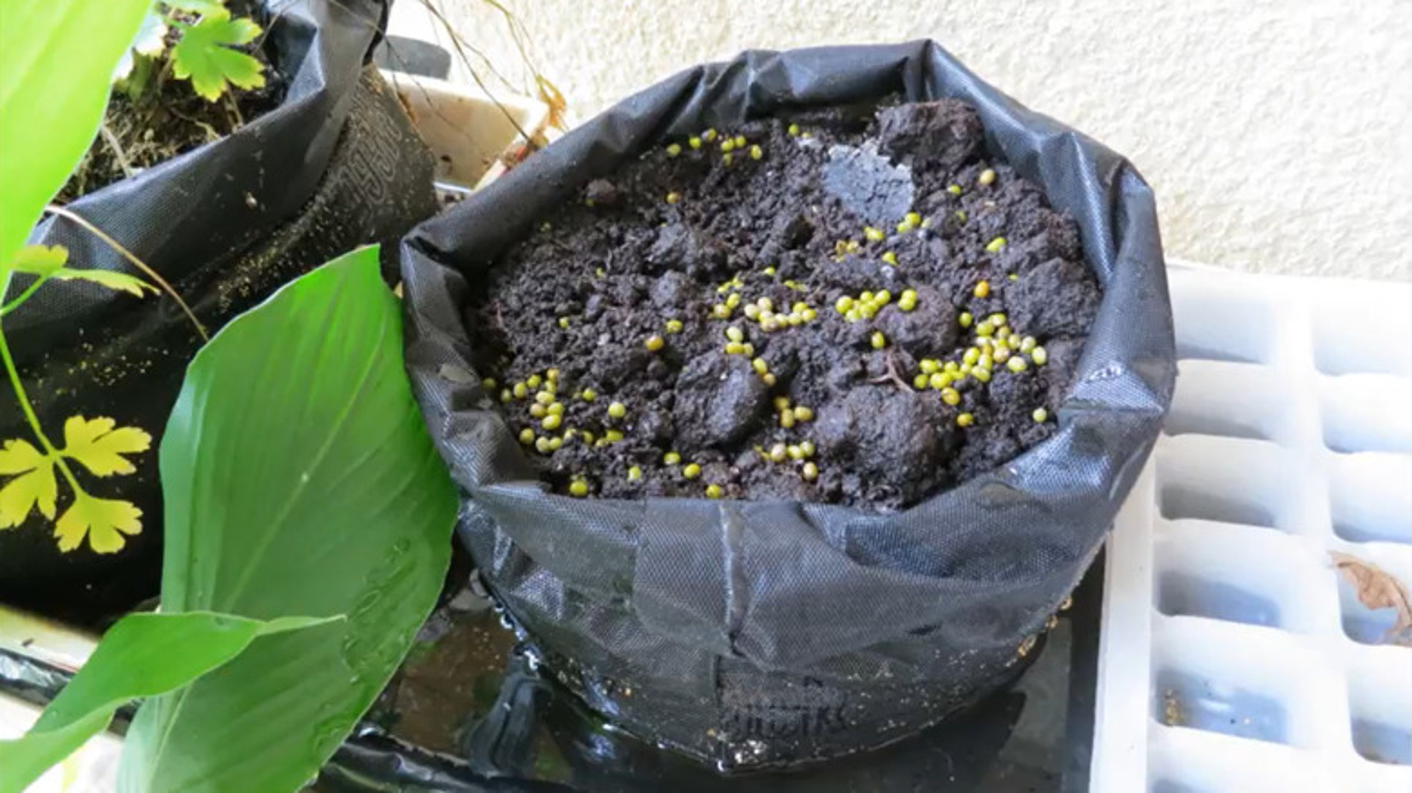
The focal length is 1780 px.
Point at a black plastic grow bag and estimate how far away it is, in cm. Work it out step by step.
Pixel: (793, 569)
Edges: (495, 591), (1168, 308)
Size in pixels = sqrt((1168 - 495)^2 + (591 - 308)^2) = 730 px
Real size: about 19.4 cm
Distance from the camera = focal length * real size / size in pixels = 1780 * 19.4 / 730 = 47.3 cm
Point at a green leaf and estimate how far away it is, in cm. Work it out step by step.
Pixel: (218, 55)
Edges: (172, 64), (259, 33)
Size in pixels = sqrt((259 - 172)^2 + (64 - 33)^2) = 92 px
Real size: about 2.7 cm
Distance from the camera = focal length * real size / size in pixels = 1780 * 2.7 / 92 = 52.2 cm
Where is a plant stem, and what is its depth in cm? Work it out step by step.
Pixel: (131, 259)
Edges: (49, 205), (209, 335)
Size in pixels = sqrt((209 - 49)^2 + (335 - 205)^2) = 206 px
Real size: about 5.6 cm
Distance from the camera = focal length * real size / size in pixels = 1780 * 5.6 / 206 = 48.4 cm
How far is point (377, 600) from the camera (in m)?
0.487
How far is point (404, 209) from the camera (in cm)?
58.6
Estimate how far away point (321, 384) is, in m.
0.476
